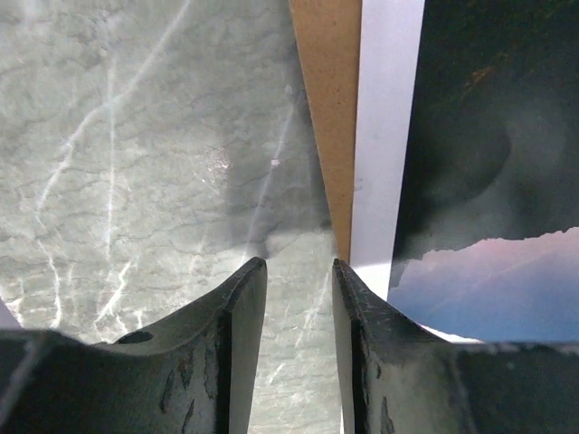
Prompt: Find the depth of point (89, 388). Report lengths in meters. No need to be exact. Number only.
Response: 0.04

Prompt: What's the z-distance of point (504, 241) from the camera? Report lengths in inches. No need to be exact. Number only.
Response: 6

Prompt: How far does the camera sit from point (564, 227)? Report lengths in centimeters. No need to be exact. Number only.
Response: 14

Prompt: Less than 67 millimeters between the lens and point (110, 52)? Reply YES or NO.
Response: NO.

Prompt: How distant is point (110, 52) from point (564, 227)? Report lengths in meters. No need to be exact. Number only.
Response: 0.17

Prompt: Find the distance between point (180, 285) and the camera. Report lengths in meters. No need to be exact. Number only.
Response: 0.17

